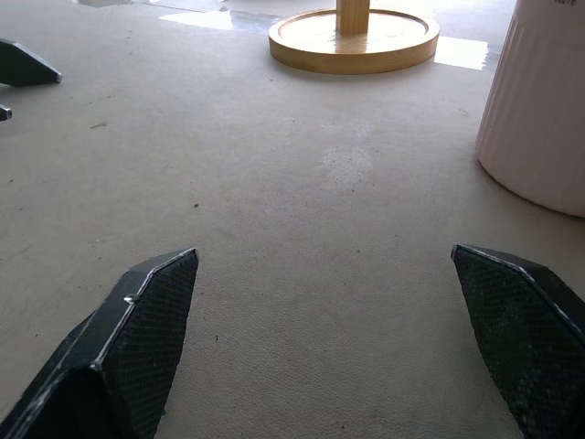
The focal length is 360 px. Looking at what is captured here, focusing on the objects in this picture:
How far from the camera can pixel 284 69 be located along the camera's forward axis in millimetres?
254

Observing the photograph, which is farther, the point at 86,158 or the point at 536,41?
the point at 86,158

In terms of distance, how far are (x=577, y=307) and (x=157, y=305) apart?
8.0cm

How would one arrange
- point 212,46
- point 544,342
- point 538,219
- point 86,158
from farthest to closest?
point 212,46 → point 86,158 → point 538,219 → point 544,342

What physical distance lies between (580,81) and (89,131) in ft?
0.72

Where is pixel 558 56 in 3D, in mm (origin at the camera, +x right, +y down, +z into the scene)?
(81, -49, 106)

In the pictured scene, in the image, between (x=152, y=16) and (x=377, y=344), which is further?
(x=152, y=16)

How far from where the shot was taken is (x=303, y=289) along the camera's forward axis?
0.371 feet

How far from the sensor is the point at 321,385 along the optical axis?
91 millimetres

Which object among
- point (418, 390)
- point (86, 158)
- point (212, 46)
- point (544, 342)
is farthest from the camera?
point (212, 46)

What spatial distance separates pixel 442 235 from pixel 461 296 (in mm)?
26

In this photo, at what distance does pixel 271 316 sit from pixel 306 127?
0.376 ft

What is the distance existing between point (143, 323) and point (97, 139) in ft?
0.52

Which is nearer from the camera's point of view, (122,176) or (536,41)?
(536,41)

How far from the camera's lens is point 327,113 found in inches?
7.89

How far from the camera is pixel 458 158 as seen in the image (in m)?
0.16

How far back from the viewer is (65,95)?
9.45 inches

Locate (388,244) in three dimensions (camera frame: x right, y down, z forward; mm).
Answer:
(35, 9, 125)

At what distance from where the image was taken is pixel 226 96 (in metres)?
0.23

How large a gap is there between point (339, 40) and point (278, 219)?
175 millimetres

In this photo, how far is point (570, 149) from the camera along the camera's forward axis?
0.12m

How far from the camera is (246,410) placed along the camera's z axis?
0.288 feet

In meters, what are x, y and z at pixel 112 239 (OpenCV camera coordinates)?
(-0.066, 0.008, 0.136)
